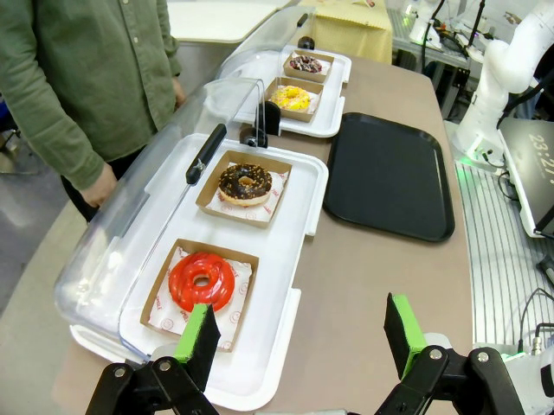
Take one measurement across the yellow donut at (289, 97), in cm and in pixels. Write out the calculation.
Real span ≈ 9.3 cm
Edges: (270, 98), (309, 98)
Span in pixels = 309 - 270 = 39 px
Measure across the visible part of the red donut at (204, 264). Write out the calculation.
Real span ≈ 9.1 cm
Edges: (169, 282), (234, 282)
Span in pixels = 234 - 169 = 65 px
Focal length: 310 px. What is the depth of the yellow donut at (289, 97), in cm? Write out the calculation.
Distance = focal length * real span / span in pixels = 310 * 9.3 / 39 = 73.9 cm
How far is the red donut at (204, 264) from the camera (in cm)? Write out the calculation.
Distance = focal length * real span / span in pixels = 310 * 9.1 / 65 = 43.4 cm
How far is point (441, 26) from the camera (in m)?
1.764
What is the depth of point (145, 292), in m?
0.423
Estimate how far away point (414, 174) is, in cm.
63.1
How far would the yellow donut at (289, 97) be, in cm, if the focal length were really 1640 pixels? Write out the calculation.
Distance = focal length * real span / span in pixels = 1640 * 9.3 / 39 = 391.1 cm
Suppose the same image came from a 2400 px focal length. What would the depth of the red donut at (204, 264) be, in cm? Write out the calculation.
Distance = focal length * real span / span in pixels = 2400 * 9.1 / 65 = 336.0 cm
